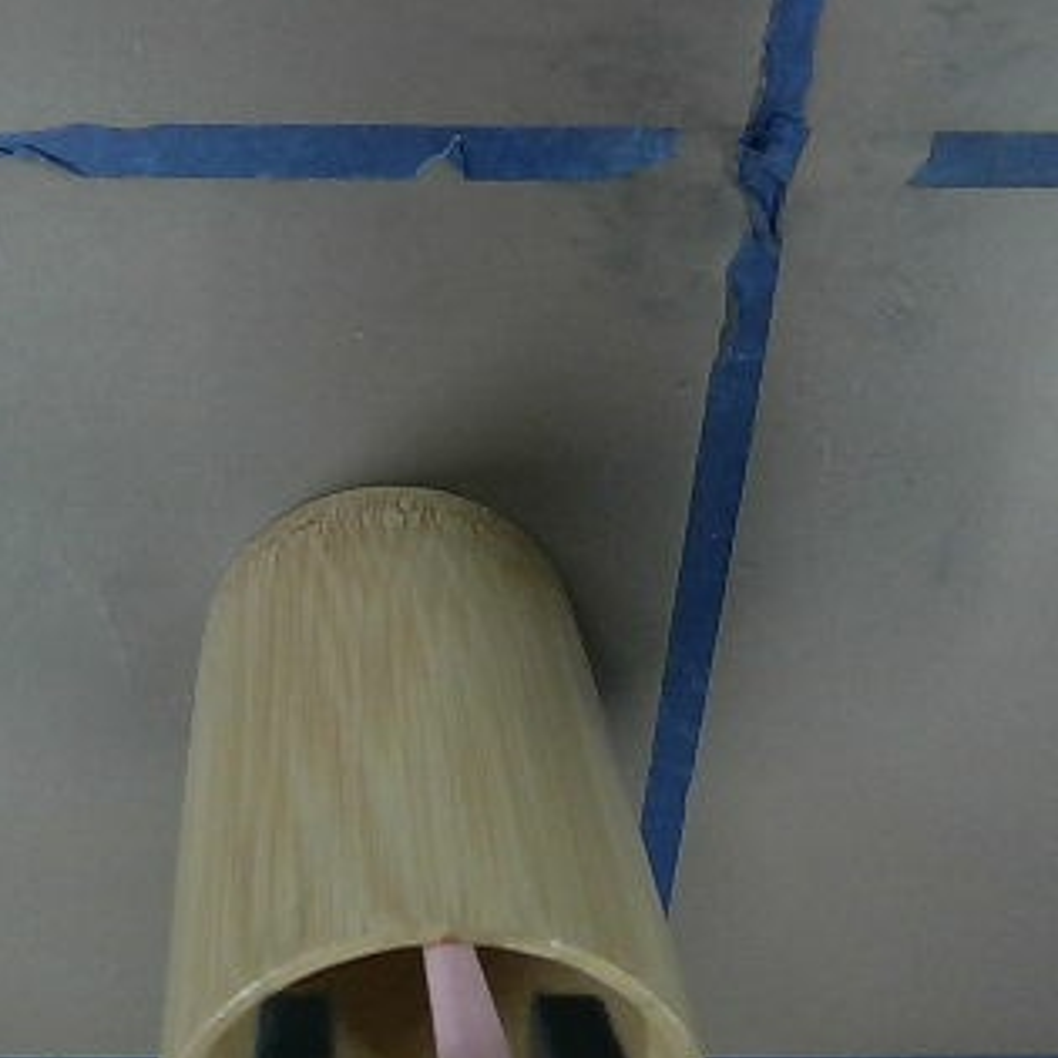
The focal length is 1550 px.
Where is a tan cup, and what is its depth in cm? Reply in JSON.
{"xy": [401, 770], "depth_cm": 23.2}
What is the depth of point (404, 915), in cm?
20.6
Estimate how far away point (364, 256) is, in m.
0.291
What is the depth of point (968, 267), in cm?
29.3
